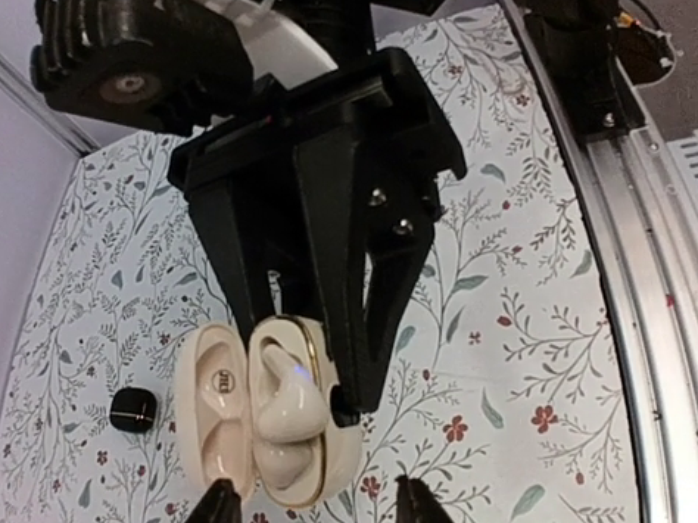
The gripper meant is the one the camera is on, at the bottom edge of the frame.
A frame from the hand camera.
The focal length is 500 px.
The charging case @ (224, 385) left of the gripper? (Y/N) Y
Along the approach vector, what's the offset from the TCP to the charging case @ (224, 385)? 4.2 cm
